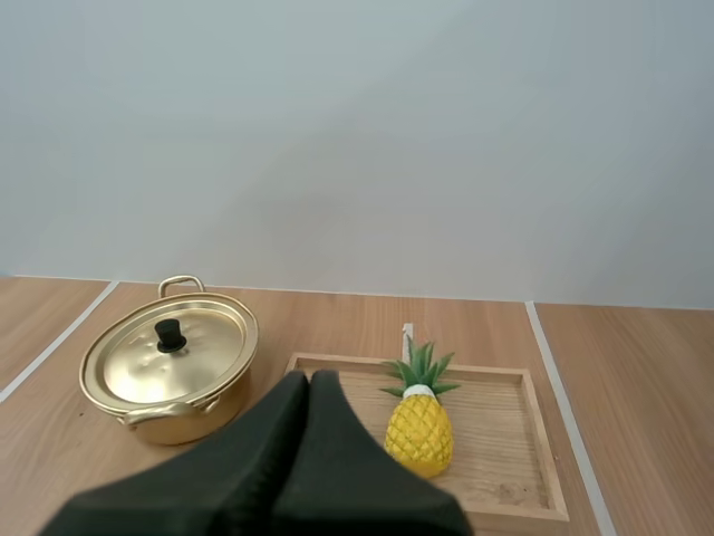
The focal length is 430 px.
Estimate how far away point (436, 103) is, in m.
0.460
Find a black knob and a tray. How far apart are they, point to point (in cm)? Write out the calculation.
Black knob: at (172, 341), depth ≈ 41.7 cm
Tray: at (502, 475), depth ≈ 37.6 cm
Offset across the image ≈ 32.6 cm
Depth offset = 41.7 - 37.6 = 4.1 cm
Total distance = sqrt(offset across the image^2 + depth offset^2) = sqrt(32.6^2 + 4.1^2) = 32.9 cm
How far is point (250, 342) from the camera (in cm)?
43.4
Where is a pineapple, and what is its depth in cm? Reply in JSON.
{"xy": [420, 438], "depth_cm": 34.7}
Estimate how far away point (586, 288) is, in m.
0.571
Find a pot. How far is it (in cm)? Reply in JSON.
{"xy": [167, 371], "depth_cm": 40.1}
